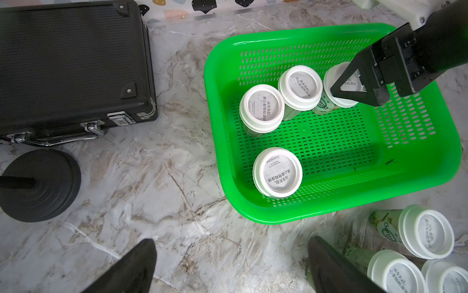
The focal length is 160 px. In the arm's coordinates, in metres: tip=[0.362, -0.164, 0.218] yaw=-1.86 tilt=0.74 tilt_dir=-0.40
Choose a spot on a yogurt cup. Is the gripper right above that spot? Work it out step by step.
Yogurt cup: pixel (262, 103)
Spot straight below the gripper: (220, 213)
Error right in the image: about 0.059 m
Error up in the image: about 0.155 m
Image right, in the arm's axes = (cos(yaw), sin(yaw)) = (cos(-1.86), sin(-1.86)) = (-0.285, -0.958)
Image up, in the arm's axes = (-sin(yaw), cos(yaw)) = (0.958, -0.285)
Move = error right * image right + error up * image up = 0.059 * (-0.285, -0.958) + 0.155 * (0.958, -0.285) = (0.132, -0.101) m
Target = tip + move = (0.362, -0.164) + (0.132, -0.101) = (0.494, -0.265) m
Distance to move = sqrt(0.132^2 + (-0.101)^2) = 0.166 m
Lined up (within 0.02 m)? 0.166 >= 0.02, so no
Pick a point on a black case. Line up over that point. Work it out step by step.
Black case: pixel (77, 86)
Spot straight below the gripper: (220, 213)
Error right in the image: about -0.227 m
Error up in the image: about 0.185 m
Image right, in the arm's axes = (cos(yaw), sin(yaw)) = (cos(-1.86), sin(-1.86)) = (-0.285, -0.958)
Image up, in the arm's axes = (-sin(yaw), cos(yaw)) = (0.958, -0.285)
Move = error right * image right + error up * image up = -0.227 * (-0.285, -0.958) + 0.185 * (0.958, -0.285) = (0.242, 0.165) m
Target = tip + move = (0.362, -0.164) + (0.242, 0.165) = (0.604, 0.001) m
Distance to move = sqrt(0.242^2 + 0.165^2) = 0.293 m
Lined up before moving (within 0.02 m)? 0.293 >= 0.02, so no
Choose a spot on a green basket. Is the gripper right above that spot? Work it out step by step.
Green basket: pixel (373, 154)
Spot straight below the gripper: (220, 213)
Error right in the image: about 0.308 m
Error up in the image: about 0.103 m
Image right, in the arm's axes = (cos(yaw), sin(yaw)) = (cos(-1.86), sin(-1.86)) = (-0.285, -0.958)
Image up, in the arm's axes = (-sin(yaw), cos(yaw)) = (0.958, -0.285)
Move = error right * image right + error up * image up = 0.308 * (-0.285, -0.958) + 0.103 * (0.958, -0.285) = (0.011, -0.324) m
Target = tip + move = (0.362, -0.164) + (0.011, -0.324) = (0.373, -0.488) m
Distance to move = sqrt(0.011^2 + (-0.324)^2) = 0.324 m
Lined up (within 0.02 m)? 0.324 >= 0.02, so no
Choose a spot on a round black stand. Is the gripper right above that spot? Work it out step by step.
Round black stand: pixel (41, 178)
Spot straight below the gripper: (220, 213)
Error right in the image: about -0.289 m
Error up in the image: about 0.056 m
Image right, in the arm's axes = (cos(yaw), sin(yaw)) = (cos(-1.86), sin(-1.86)) = (-0.285, -0.958)
Image up, in the arm's axes = (-sin(yaw), cos(yaw)) = (0.958, -0.285)
Move = error right * image right + error up * image up = -0.289 * (-0.285, -0.958) + 0.056 * (0.958, -0.285) = (0.136, 0.261) m
Target = tip + move = (0.362, -0.164) + (0.136, 0.261) = (0.498, 0.097) m
Distance to move = sqrt(0.136^2 + 0.261^2) = 0.294 m
Lined up (within 0.02 m)? 0.294 >= 0.02, so no
